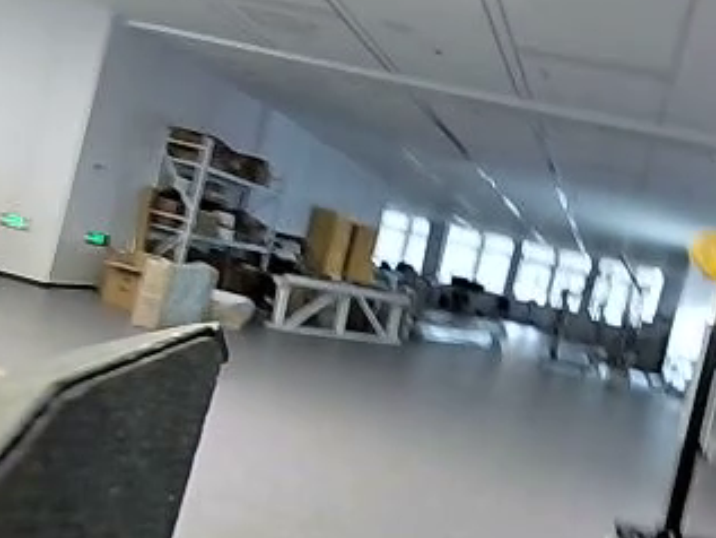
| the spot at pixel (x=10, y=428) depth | 6.7 cm. |
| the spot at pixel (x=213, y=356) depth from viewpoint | 9.8 cm. |
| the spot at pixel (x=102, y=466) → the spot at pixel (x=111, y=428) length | 0.4 cm. |
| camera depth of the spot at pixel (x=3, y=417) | 6.9 cm. |
